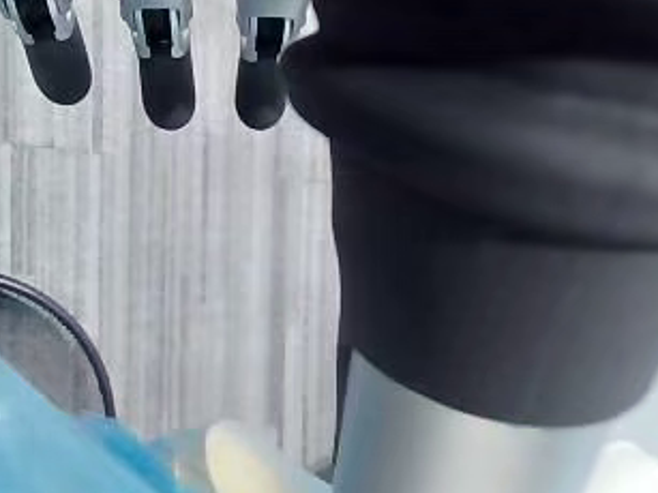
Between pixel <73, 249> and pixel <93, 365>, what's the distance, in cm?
11.9cm

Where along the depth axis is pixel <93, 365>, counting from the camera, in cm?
65.5cm

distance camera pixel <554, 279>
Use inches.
2.4in

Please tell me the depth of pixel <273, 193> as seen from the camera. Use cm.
84.1cm

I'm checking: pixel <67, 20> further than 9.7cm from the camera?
yes

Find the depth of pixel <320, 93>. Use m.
0.062m

